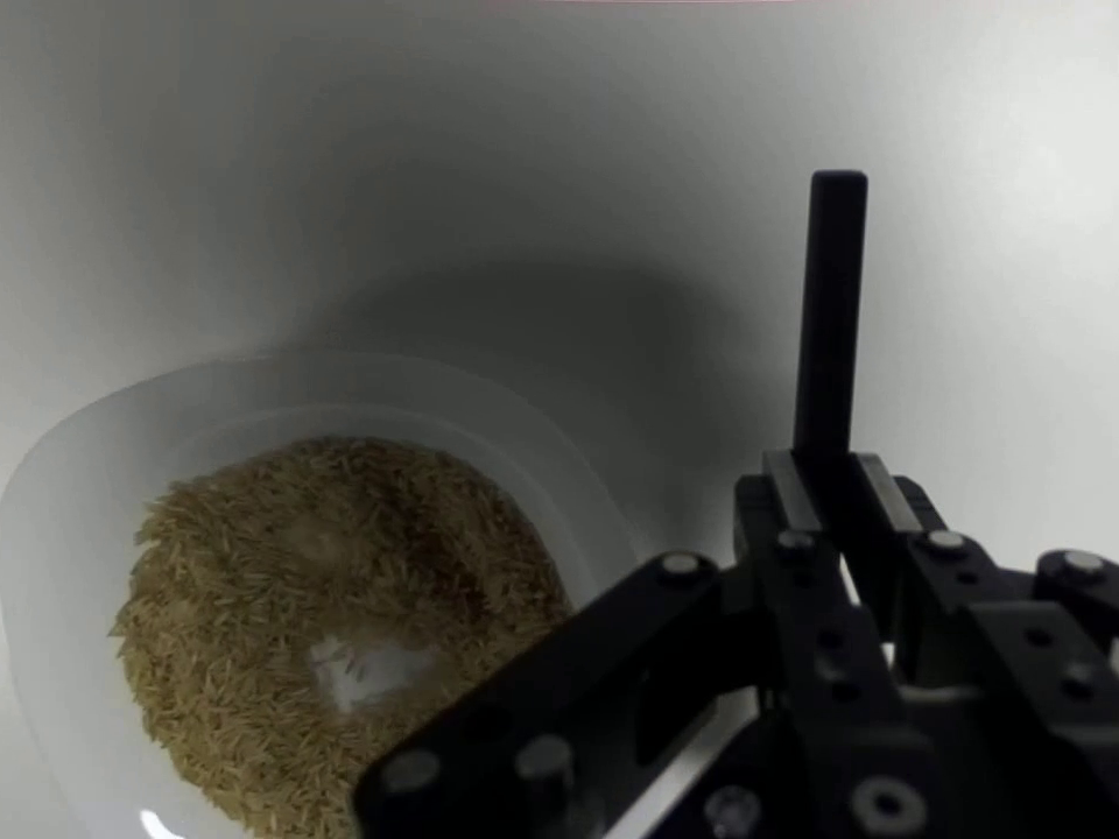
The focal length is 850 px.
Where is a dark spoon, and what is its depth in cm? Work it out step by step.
Position in the image: (834, 304)
Endpoints: (820, 456), (840, 171)
Apparent size = sqrt((840 - 820)^2 + (456 - 171)^2) = 286 px
True size ≈ 5.3 cm
Distance from the camera = focal length * true size / apparent size = 850 * 5.3 / 286 = 15.8 cm
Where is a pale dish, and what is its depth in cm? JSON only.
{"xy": [67, 583], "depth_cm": 28.6}
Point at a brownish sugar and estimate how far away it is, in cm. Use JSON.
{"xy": [241, 607], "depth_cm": 29.3}
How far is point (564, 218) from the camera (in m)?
0.266
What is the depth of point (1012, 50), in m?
0.247
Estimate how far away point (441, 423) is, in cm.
27.2
